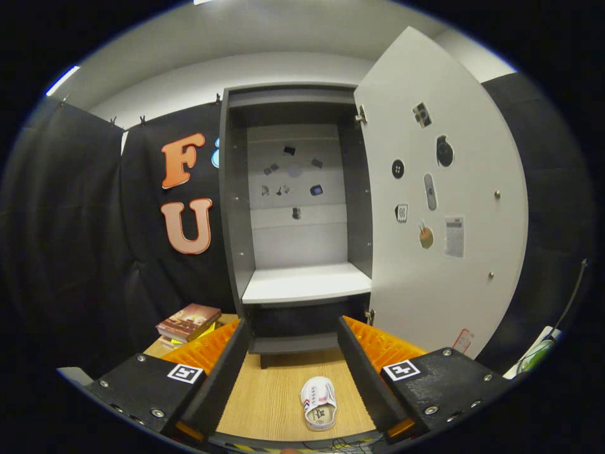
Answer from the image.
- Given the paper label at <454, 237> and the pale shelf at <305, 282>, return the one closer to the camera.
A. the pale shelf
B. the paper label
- B
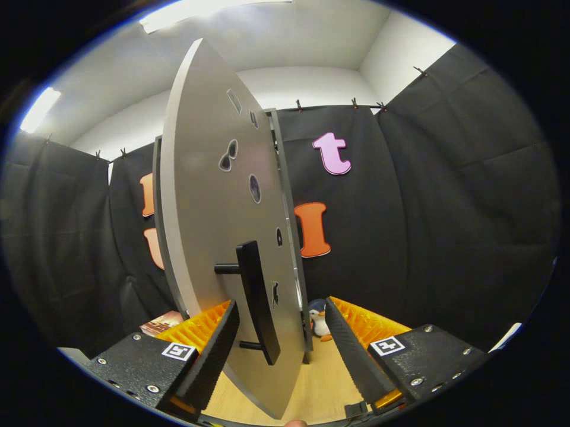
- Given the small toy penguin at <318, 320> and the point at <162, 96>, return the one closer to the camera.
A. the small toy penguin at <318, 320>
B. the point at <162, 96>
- A
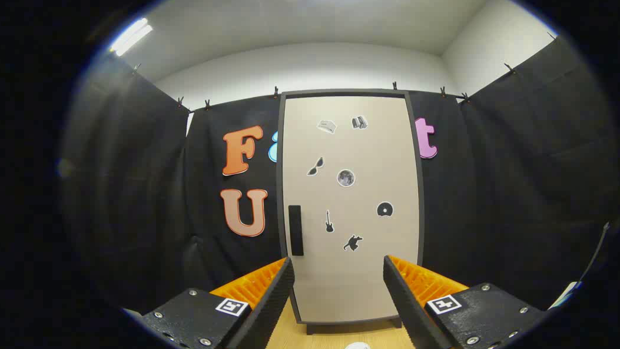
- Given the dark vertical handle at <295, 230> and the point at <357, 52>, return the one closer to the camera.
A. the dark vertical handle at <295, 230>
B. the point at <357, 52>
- A
